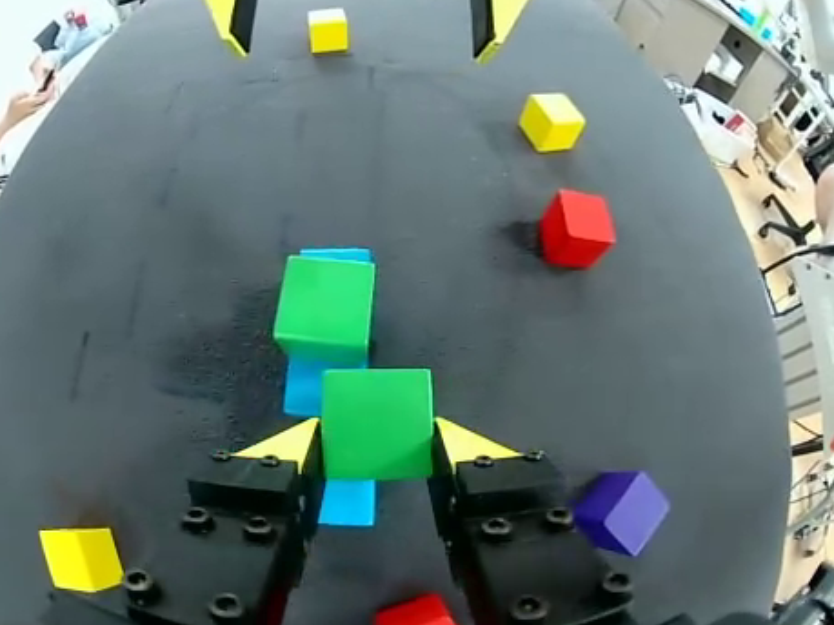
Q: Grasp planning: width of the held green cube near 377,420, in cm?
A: 3.2 centimetres
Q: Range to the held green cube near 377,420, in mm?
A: 100 millimetres
